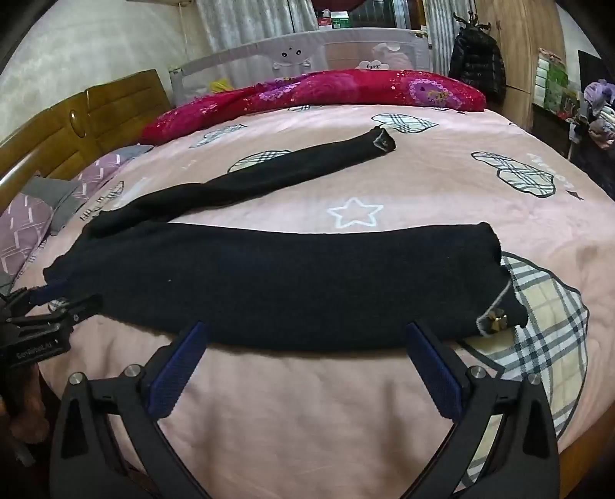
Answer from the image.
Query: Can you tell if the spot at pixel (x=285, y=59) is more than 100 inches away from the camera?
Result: no
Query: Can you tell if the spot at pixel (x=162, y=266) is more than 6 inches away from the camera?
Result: yes
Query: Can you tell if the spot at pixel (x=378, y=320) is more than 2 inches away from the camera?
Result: yes
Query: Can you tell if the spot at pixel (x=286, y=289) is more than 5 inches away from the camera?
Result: yes
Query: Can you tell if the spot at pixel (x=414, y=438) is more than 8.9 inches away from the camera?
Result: no
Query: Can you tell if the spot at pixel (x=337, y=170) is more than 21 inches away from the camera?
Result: no
